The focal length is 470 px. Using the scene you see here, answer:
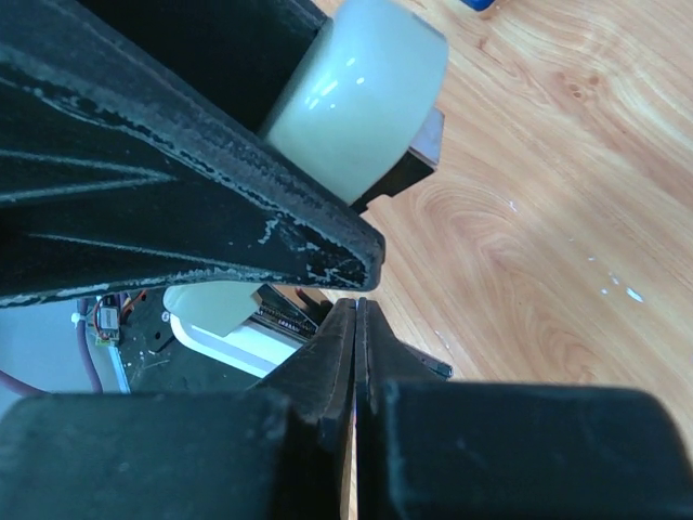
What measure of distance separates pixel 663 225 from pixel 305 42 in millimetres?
224

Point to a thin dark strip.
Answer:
[425,365]

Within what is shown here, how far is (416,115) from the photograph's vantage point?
0.062 metres

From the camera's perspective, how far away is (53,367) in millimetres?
452

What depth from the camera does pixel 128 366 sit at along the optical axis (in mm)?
394

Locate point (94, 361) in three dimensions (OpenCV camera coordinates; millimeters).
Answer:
(-226, 91, 419)

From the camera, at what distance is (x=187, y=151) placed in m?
0.061

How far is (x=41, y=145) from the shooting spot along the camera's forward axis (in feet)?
0.218

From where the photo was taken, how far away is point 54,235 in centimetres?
8.6

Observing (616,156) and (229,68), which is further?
(616,156)

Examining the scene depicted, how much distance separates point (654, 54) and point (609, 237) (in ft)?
0.350

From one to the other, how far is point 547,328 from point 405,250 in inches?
3.80

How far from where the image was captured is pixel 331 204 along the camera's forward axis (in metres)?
0.071

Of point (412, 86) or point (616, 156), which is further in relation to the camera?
point (616, 156)

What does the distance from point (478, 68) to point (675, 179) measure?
5.37 inches

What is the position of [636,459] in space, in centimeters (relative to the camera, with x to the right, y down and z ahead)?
(1.9, 1.3, 3.0)

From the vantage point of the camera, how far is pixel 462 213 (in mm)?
284

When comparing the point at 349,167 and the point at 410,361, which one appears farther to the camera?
the point at 410,361
